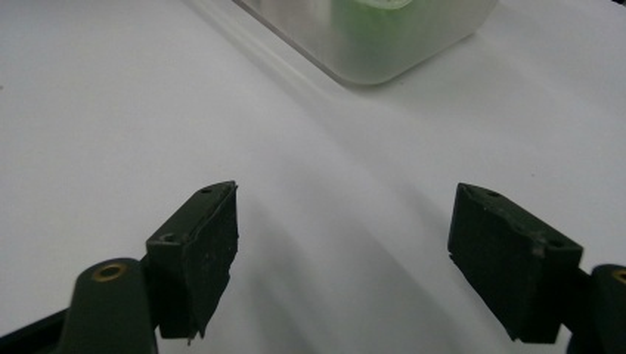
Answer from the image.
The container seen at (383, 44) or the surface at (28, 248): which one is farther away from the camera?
the container seen at (383, 44)

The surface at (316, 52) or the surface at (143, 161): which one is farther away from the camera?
the surface at (316, 52)

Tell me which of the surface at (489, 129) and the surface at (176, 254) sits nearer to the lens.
the surface at (176, 254)

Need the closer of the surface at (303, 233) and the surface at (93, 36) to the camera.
the surface at (303, 233)

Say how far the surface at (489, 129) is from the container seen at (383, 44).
0.073 m

